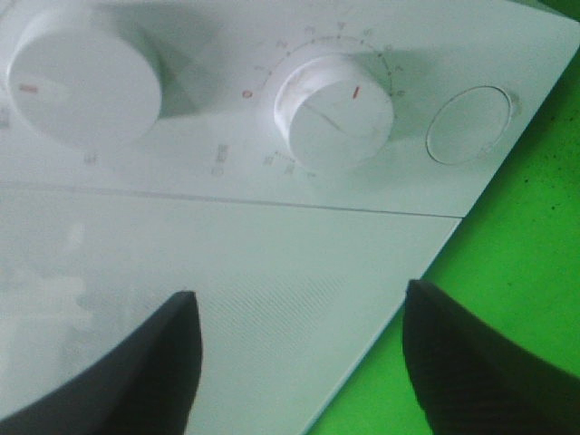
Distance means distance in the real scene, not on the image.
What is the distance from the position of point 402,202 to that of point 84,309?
0.474 feet

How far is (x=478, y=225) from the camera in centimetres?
22.5

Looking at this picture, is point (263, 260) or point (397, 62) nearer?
point (397, 62)

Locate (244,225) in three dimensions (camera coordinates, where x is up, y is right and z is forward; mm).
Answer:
(-10, -19, 184)

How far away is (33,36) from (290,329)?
0.183 metres

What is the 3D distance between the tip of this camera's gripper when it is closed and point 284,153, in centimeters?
6.5

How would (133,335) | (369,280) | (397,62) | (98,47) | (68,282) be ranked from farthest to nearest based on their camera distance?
(369,280) → (68,282) → (397,62) → (98,47) → (133,335)

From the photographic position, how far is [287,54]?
0.458ft

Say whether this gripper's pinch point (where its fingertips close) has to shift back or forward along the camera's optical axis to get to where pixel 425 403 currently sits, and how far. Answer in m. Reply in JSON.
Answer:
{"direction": "back", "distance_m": 0.038}

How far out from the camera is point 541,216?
0.195 metres

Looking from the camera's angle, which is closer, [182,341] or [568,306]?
[182,341]

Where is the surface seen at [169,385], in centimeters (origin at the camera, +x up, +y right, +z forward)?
(-3.5, -2.2, 8.5)

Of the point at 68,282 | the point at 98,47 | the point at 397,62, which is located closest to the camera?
the point at 98,47

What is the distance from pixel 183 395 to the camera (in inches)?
3.81

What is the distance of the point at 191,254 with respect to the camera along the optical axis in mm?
188

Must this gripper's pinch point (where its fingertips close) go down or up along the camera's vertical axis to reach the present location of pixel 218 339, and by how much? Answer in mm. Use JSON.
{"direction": "down", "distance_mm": 40}

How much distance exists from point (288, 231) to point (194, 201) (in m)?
0.044

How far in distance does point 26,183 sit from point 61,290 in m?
0.055

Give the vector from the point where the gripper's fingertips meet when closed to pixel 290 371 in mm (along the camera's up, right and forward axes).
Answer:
(-70, 0, 150)

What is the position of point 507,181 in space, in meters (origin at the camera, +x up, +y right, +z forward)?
(0.009, 0.102, 0.213)

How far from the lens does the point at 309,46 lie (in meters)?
0.140

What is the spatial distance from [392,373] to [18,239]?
13.8cm

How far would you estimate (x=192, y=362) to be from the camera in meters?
0.104

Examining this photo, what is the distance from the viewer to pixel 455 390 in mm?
74

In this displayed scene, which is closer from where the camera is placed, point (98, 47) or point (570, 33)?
point (98, 47)

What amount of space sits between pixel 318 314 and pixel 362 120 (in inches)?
5.07

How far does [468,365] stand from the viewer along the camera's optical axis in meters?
0.081
